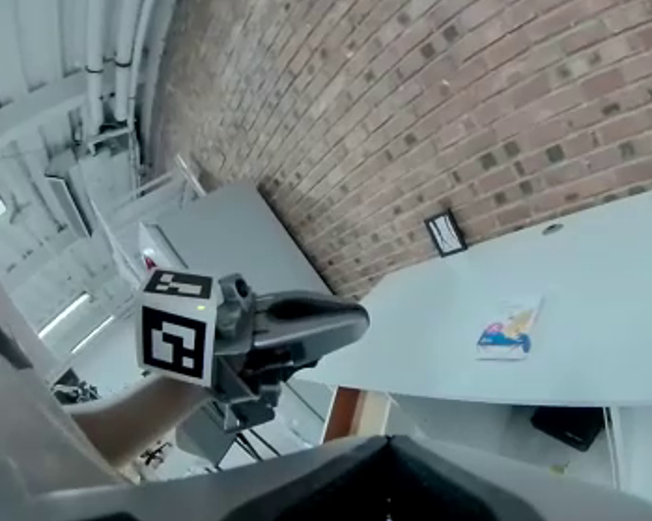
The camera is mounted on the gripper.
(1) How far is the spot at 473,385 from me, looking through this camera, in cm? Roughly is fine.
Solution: 36
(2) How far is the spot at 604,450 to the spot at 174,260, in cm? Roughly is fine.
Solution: 175
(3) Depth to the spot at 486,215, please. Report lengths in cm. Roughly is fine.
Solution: 80
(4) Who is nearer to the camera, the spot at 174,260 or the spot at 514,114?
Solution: spot at 514,114
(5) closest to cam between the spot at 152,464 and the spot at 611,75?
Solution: spot at 611,75
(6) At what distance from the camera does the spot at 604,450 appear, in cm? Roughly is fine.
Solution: 50
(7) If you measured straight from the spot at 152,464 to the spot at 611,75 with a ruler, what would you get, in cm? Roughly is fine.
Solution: 584
